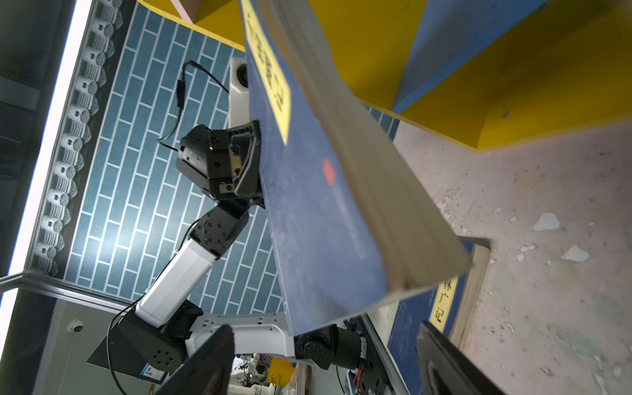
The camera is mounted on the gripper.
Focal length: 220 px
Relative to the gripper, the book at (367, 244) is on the right.
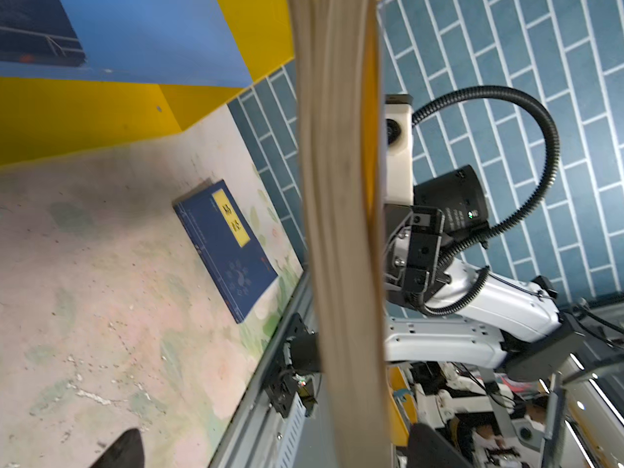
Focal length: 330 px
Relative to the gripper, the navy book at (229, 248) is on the left.
